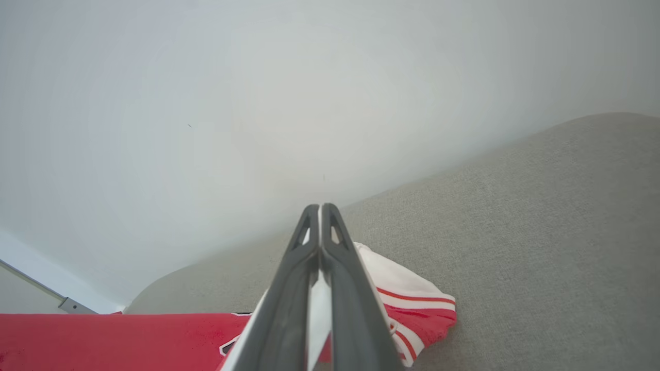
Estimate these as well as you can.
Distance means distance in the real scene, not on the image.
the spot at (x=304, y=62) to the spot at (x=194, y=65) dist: 0.218 metres.
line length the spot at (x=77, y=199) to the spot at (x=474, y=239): 1.006 metres.
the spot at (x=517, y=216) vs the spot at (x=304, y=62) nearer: The spot at (x=517, y=216).
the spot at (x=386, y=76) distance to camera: 0.458 metres.
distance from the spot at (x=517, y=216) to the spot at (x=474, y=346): 0.157 metres.
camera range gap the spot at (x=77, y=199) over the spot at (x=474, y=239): 0.427 metres.
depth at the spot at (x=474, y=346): 0.206 metres.
